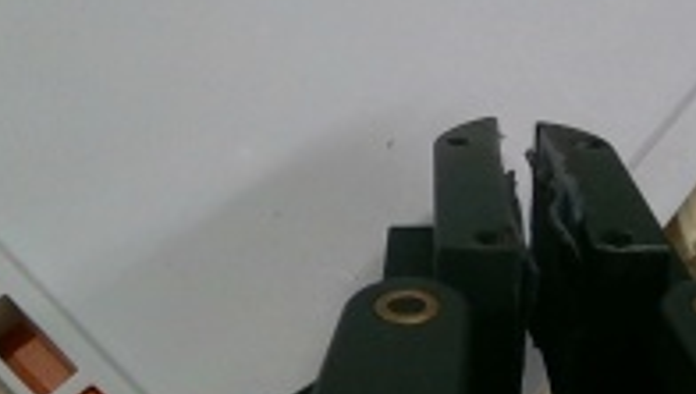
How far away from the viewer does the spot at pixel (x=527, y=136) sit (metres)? 0.120
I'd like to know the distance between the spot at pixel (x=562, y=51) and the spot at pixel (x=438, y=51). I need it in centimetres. 2.2
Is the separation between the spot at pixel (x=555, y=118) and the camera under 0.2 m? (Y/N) Y
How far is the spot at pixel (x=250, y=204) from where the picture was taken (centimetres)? 10.7
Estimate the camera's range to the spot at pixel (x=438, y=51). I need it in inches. 4.9
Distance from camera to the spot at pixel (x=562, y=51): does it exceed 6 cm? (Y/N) Y
